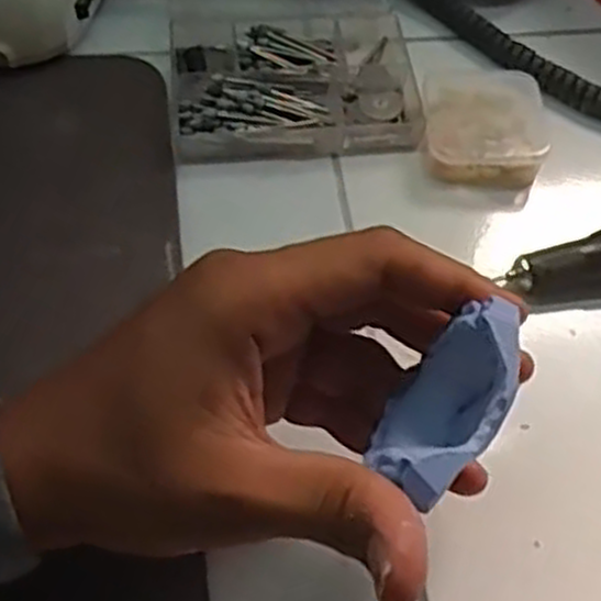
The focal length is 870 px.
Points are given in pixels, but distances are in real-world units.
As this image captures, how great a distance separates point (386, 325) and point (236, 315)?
0.06 metres

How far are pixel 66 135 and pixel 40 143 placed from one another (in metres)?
0.01

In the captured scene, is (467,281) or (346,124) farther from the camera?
(346,124)

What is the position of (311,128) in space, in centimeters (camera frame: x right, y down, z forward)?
(0.5, -8.1, 40.3)

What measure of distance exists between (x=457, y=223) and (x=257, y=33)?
0.14m

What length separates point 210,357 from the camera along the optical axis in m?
0.25

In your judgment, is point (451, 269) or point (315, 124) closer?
point (451, 269)

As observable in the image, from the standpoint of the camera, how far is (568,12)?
0.47 m

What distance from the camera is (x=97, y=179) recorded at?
15.63 inches

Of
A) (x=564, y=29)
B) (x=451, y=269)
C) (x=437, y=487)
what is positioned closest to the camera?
(x=437, y=487)

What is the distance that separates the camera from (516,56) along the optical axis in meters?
0.43

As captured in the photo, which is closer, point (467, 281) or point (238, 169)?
point (467, 281)

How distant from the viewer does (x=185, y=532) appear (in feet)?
0.82

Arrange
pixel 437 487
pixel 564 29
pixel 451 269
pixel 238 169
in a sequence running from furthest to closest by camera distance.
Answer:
pixel 564 29, pixel 238 169, pixel 451 269, pixel 437 487

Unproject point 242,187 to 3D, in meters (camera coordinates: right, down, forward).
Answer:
(-0.027, -0.052, 0.393)

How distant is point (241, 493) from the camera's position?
23.7 cm

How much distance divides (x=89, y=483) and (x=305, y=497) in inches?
2.40

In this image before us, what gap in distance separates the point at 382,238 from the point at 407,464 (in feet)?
0.21

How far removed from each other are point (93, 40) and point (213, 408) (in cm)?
25.9

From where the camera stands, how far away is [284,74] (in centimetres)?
41.4

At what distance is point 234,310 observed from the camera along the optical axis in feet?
0.82

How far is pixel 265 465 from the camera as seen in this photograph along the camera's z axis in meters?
0.24

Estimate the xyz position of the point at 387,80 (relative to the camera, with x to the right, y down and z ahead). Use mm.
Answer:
(43, -110, 430)
